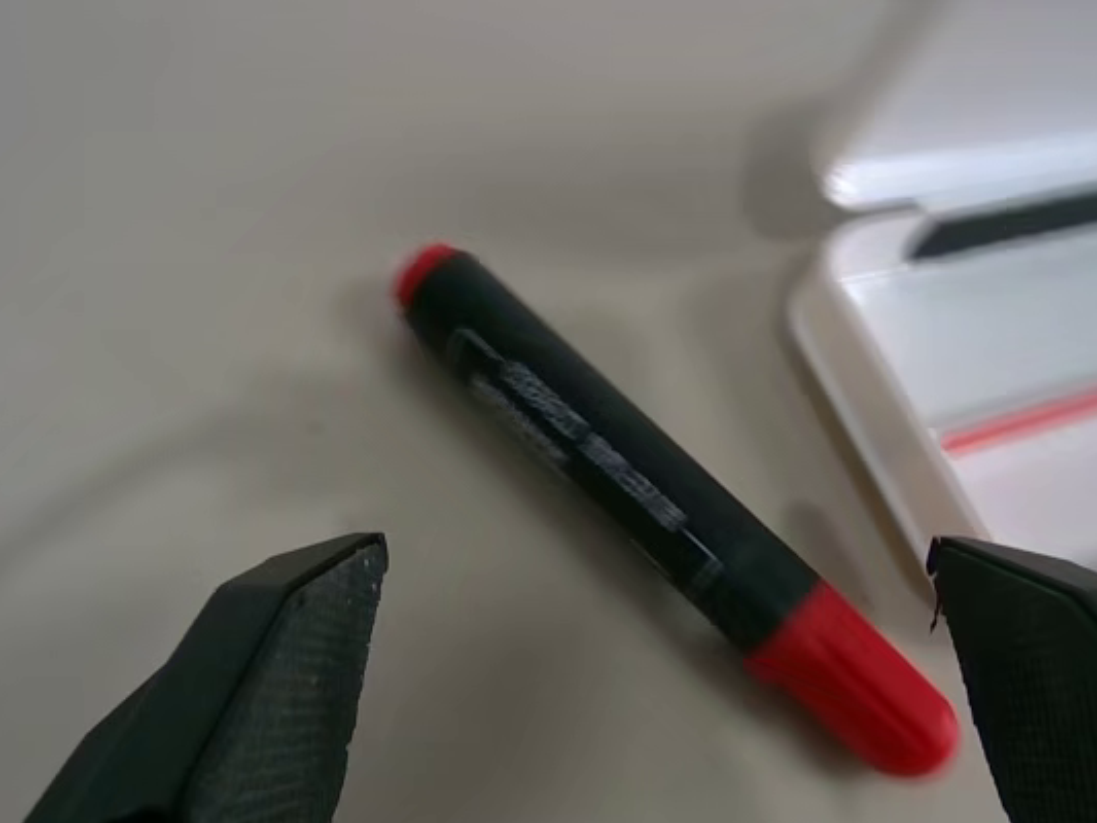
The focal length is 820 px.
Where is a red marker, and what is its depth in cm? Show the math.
Pixel: (661, 527)
Edge pixels: (642, 550), (711, 476)
Size in pixels = √((711 − 642)² + (550 − 476)²) = 101 px
Actual size ≈ 1.7 cm
Distance from the camera = focal length × actual size / size in pixels = 820 × 1.7 / 101 = 13.8 cm
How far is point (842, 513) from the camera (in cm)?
15.7
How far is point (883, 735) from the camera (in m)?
0.130
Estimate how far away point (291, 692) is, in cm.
7.1
